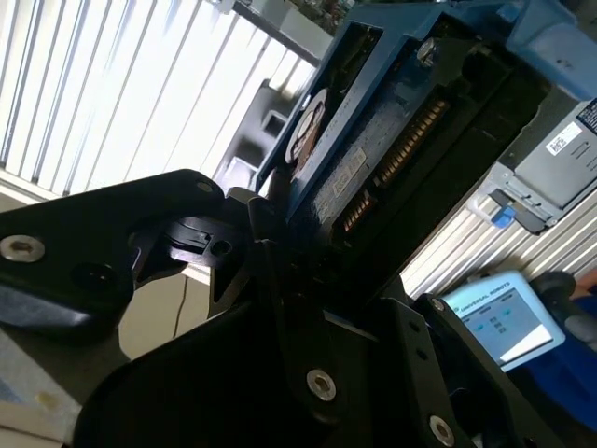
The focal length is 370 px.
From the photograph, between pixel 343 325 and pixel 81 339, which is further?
pixel 343 325

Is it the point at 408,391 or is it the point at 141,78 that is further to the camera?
the point at 141,78

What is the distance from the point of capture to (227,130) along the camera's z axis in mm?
453

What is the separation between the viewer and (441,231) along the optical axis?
1.759 ft

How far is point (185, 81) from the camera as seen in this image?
16.65 inches

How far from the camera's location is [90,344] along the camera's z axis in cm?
6.2

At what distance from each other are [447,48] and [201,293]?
1.793 ft

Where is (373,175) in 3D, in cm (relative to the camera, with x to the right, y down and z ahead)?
(2.0, -1.3, 9.6)

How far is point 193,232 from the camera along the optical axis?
100 mm

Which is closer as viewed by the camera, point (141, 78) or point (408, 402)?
point (408, 402)

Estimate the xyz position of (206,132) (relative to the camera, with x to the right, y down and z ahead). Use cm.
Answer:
(-11.4, -11.8, 45.4)

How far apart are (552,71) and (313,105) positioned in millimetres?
102

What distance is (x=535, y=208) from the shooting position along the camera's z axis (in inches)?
12.85

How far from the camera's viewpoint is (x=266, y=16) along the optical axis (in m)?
0.25

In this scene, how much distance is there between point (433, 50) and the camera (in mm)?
90

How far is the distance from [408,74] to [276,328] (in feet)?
0.24

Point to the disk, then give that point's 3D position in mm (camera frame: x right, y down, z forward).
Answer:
(373, 158), at (20, -18, 97)

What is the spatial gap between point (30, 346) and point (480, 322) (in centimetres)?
63.8
